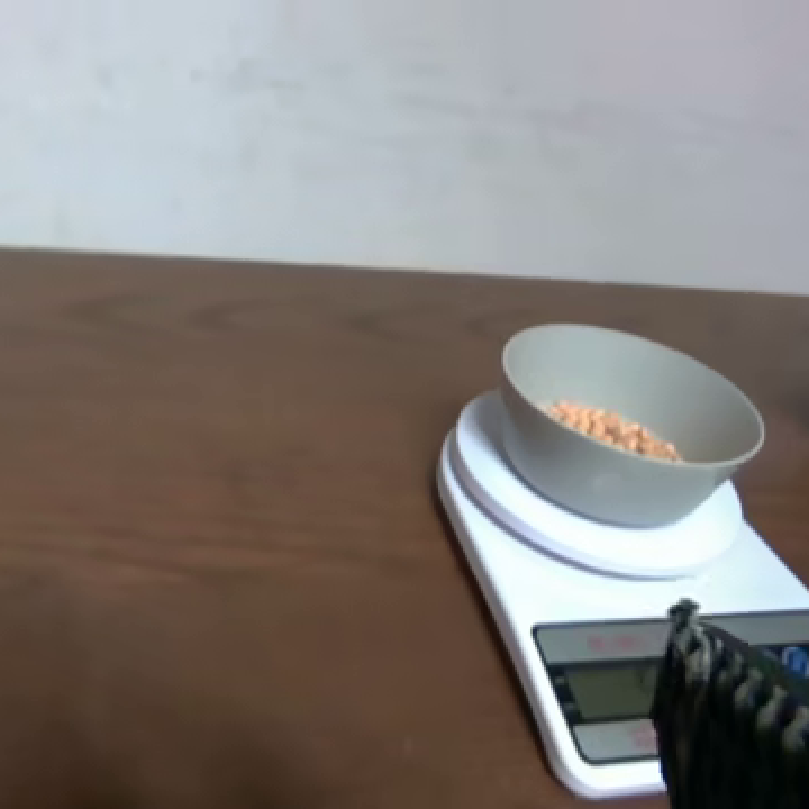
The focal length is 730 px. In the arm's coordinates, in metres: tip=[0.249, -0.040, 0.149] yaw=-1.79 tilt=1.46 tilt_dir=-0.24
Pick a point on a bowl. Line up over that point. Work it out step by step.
Bowl: pixel (594, 367)
Where the gripper would land: below the picture
Gap right in the picture: about 0.161 m
Gap up in the picture: about 0.277 m
Picture right, in the arm's axes = (cos(yaw), sin(yaw)) = (cos(-1.79), sin(-1.79)) = (-0.217, -0.976)
Picture up, in the arm's axes = (-sin(yaw), cos(yaw)) = (0.976, -0.217)
Move = gap right * picture right + gap up * picture up = 0.161 * (-0.217, -0.976) + 0.277 * (0.976, -0.217) = (0.235, -0.217) m
New position = tip + move = (0.249, -0.040) + (0.235, -0.217) = (0.484, -0.257) m
Distance to move = sqrt(0.235^2 + (-0.217)^2) = 0.320 m
Lined up before the move (within 0.02 m)? 0.320 >= 0.02, so no
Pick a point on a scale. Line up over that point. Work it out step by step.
Scale: pixel (583, 580)
Where the gripper would land: below the picture
Gap right in the picture: about 0.133 m
Gap up in the picture: about 0.161 m
Picture right, in the arm's axes = (cos(yaw), sin(yaw)) = (cos(-1.79), sin(-1.79)) = (-0.217, -0.976)
Picture up, in the arm's axes = (-sin(yaw), cos(yaw)) = (0.976, -0.217)
Move = gap right * picture right + gap up * picture up = 0.133 * (-0.217, -0.976) + 0.161 * (0.976, -0.217) = (0.128, -0.165) m
New position = tip + move = (0.249, -0.040) + (0.128, -0.165) = (0.377, -0.205) m
Distance to move = sqrt(0.128^2 + (-0.165)^2) = 0.209 m
Lined up before the move (within 0.02 m)? 0.209 >= 0.02, so no
